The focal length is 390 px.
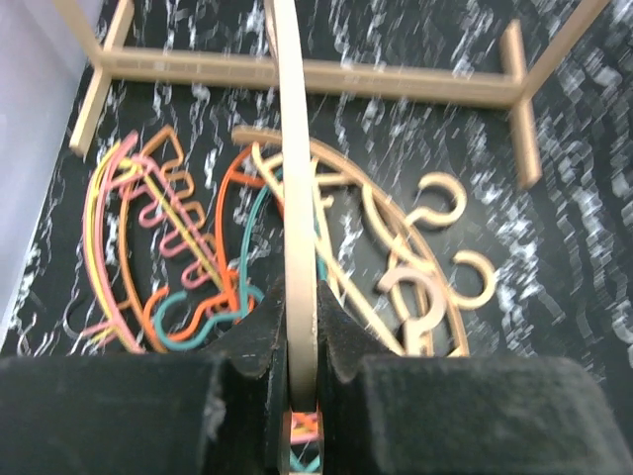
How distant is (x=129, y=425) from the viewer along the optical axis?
3.1 cm

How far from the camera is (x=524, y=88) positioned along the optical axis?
518 millimetres

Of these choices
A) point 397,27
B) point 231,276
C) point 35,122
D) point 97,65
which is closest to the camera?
point 231,276

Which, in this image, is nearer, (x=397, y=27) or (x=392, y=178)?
(x=392, y=178)

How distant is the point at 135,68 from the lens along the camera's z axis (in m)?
0.55

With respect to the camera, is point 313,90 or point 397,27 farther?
point 397,27

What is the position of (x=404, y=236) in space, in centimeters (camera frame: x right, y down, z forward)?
(11.4, -0.5, 47.0)

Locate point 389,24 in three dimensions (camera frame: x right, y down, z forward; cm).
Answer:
(12.5, -33.7, 60.1)

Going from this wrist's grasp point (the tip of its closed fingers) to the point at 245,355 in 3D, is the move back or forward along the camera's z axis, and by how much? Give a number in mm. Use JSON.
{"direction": "back", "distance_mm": 70}

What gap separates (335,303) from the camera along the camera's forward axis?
11.6 cm

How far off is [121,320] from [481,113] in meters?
0.53

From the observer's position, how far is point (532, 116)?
542 millimetres

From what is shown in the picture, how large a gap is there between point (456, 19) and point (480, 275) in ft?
1.37

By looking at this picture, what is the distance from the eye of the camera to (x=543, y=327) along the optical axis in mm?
441

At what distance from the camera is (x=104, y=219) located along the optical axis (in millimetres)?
483

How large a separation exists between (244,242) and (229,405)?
409 millimetres

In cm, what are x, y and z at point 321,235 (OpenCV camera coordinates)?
(1.4, -0.6, 44.9)

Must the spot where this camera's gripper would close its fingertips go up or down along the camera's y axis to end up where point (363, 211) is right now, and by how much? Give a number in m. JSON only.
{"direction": "up", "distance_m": 0.055}

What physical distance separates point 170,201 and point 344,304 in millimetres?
248

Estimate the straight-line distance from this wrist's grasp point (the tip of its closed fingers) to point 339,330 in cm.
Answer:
5.6

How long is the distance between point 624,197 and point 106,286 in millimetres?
640

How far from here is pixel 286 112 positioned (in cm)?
10.3

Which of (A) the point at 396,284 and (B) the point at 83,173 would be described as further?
(B) the point at 83,173

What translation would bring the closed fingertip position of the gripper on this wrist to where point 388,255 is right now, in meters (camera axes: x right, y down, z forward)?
(0.097, 0.000, 0.320)

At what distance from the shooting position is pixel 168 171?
0.51 m

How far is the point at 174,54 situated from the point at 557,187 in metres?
0.55

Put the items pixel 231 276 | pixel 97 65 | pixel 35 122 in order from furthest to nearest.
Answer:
1. pixel 97 65
2. pixel 35 122
3. pixel 231 276
